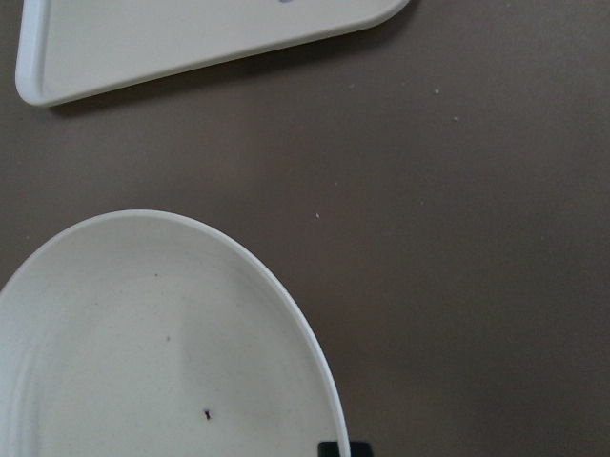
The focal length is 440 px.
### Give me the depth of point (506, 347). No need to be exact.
Looks like 8 inches.

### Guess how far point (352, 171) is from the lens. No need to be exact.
Estimated at 9 inches.

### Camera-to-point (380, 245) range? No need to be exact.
That's 9 inches.

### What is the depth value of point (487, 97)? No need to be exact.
Maybe 8 inches.

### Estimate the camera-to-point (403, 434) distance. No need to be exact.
It's about 8 inches away.

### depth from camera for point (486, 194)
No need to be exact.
8 inches or so.

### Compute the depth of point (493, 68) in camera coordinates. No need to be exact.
Close to 9 inches.

